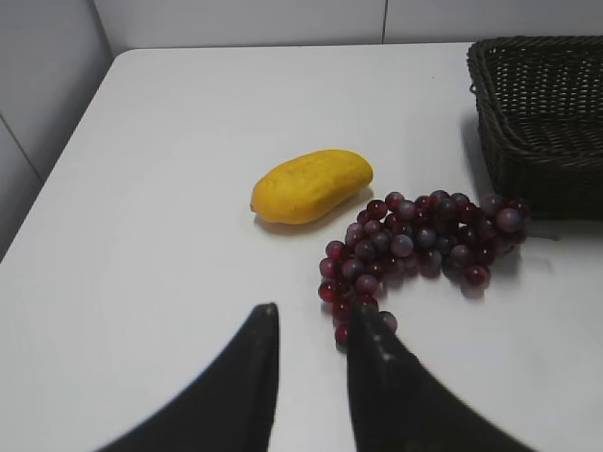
The z-distance from the camera to the spot at (x=93, y=179) is 0.483 meters.
As the crow flies, the spot at (x=102, y=180) to the spot at (x=93, y=179) is 0.009 meters.
Measured from the camera, the spot at (x=434, y=219) is 0.395 meters away.
The spot at (x=27, y=18) is at a depth of 0.488 meters.
In the depth comparison of the spot at (x=60, y=144) and the spot at (x=268, y=42), the closer one is the spot at (x=60, y=144).
Checking the spot at (x=142, y=108) against the spot at (x=102, y=180), the one with less depth is the spot at (x=102, y=180).
distance from the spot at (x=60, y=144) to the spot at (x=268, y=42) is roughly 0.315 meters
The distance from the spot at (x=27, y=18) to the spot at (x=142, y=108) is 0.143 meters.
